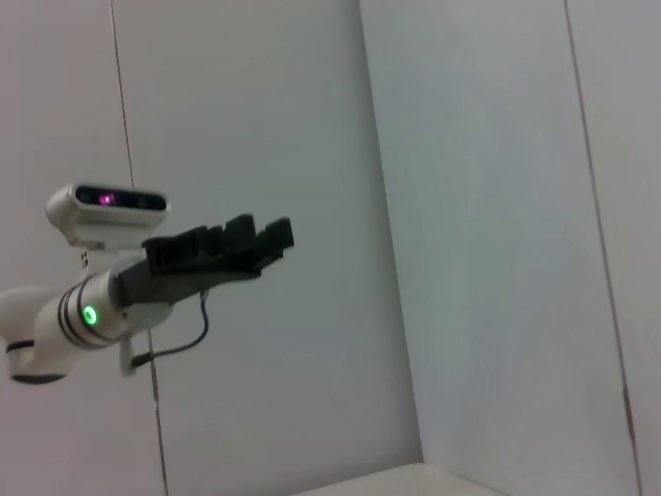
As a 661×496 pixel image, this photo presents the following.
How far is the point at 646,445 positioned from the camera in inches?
22.13

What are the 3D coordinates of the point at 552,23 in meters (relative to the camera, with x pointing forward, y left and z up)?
(0.606, -0.206, 0.217)

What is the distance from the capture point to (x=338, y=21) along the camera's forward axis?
3.075ft

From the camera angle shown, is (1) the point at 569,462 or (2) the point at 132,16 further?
(2) the point at 132,16

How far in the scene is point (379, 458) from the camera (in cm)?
90.9

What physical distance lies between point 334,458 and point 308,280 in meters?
0.253

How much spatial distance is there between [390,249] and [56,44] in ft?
1.724

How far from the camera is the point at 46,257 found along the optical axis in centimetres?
77.4

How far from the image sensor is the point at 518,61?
65.2cm

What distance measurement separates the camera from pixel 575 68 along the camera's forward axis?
1.902ft

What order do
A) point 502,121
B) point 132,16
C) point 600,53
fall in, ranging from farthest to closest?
point 132,16 → point 502,121 → point 600,53

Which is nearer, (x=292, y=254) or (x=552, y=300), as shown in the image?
(x=552, y=300)

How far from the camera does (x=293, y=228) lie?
0.889 meters

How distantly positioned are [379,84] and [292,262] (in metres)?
0.291

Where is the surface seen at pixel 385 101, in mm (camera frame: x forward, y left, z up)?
(905, -70, 214)

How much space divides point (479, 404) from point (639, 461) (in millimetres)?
226

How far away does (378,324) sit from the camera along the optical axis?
924 millimetres

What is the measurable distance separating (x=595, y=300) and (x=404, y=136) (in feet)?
1.229

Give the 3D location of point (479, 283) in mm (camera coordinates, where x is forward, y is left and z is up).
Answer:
(748, -170, -41)

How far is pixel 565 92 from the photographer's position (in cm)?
59.9

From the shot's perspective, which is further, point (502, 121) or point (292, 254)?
point (292, 254)

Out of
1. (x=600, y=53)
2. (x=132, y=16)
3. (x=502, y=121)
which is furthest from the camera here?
(x=132, y=16)
